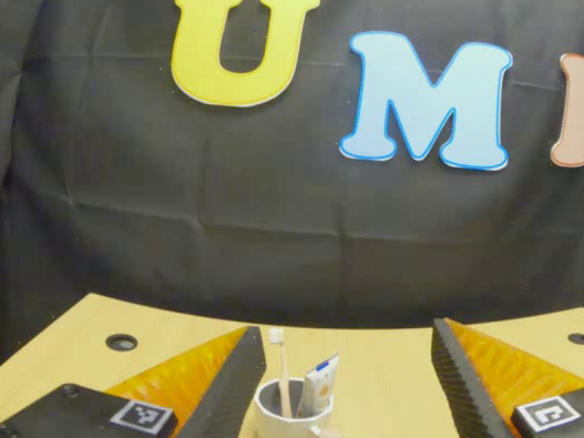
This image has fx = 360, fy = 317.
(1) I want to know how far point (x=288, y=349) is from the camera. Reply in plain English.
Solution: The depth is 0.653 meters.
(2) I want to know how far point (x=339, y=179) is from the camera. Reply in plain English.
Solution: The depth is 0.815 meters.
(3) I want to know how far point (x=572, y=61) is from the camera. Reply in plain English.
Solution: The depth is 0.656 meters.
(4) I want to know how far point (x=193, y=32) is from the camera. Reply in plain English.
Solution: The depth is 0.737 meters.
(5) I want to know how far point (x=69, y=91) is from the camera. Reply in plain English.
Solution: The depth is 0.771 meters.
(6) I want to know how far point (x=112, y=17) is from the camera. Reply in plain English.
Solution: The depth is 0.722 meters.
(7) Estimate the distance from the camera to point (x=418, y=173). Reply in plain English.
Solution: It's roughly 0.796 meters from the lens.
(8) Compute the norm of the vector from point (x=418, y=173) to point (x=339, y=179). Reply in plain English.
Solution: Around 0.190 meters.
